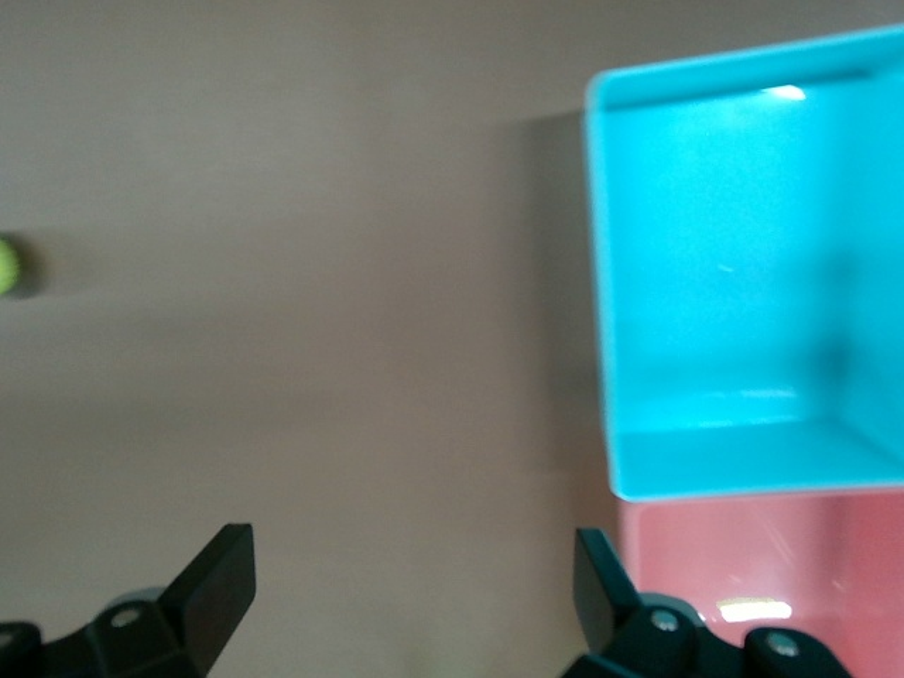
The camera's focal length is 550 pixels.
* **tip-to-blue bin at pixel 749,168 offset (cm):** right by 26.2; up by 17.0; forward by 31.4
